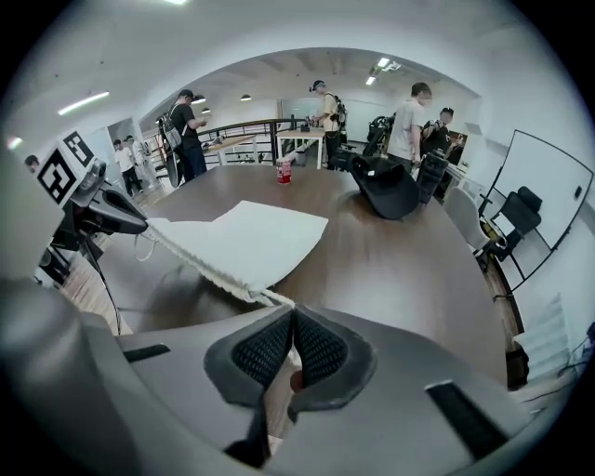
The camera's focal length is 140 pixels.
Please tell me the depth of the point at (355, 301) as seen from the camera. I need it in meters.
0.200
What's the depth to the point at (403, 305) (meters)?
0.186
How far back from the lens is the point at (396, 198) (meters)?
0.365
So how far away from us is the point at (371, 152) in this picture (meters)?
1.617
is the point at (182, 314) behind the point at (290, 153) depth-wise
Answer yes or no.
No
